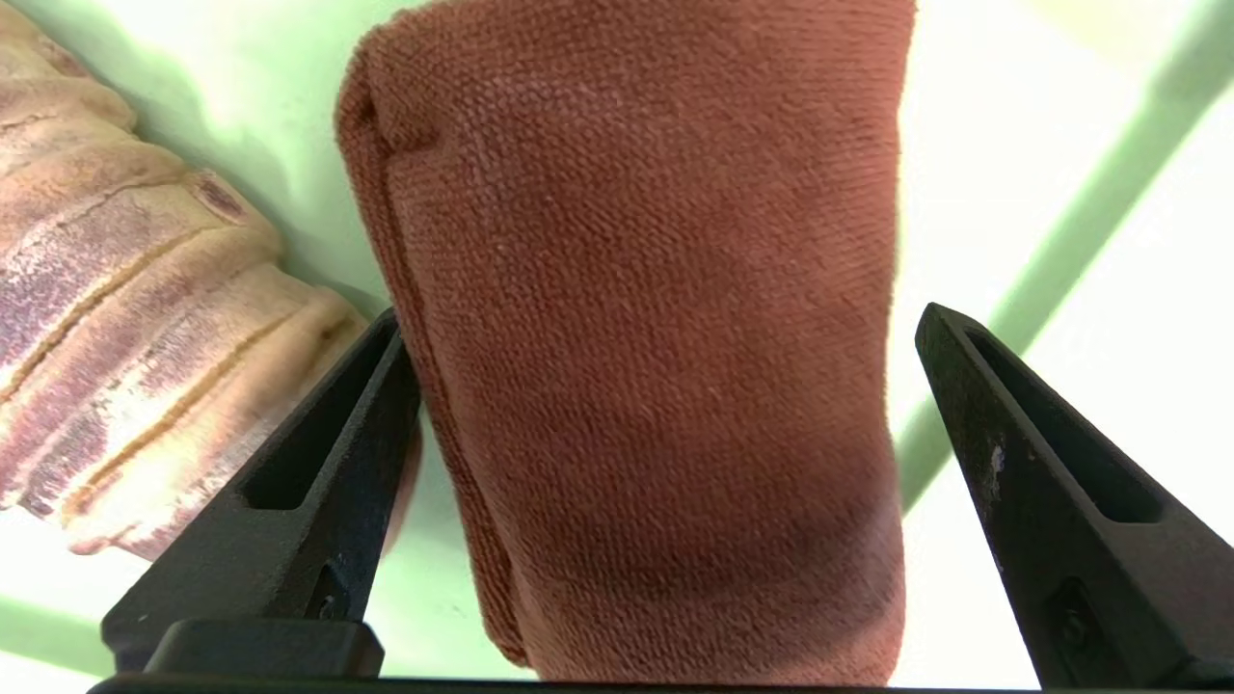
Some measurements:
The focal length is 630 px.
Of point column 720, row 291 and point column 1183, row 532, point column 1183, row 532 is higher.
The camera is 131 mm above the table.
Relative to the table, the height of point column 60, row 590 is 0 mm.
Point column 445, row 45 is 52 mm above the table.
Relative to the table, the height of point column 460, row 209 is 55 mm.
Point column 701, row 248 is 55 mm above the table.
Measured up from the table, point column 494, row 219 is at 54 mm.
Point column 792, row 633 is 64 mm above the table.
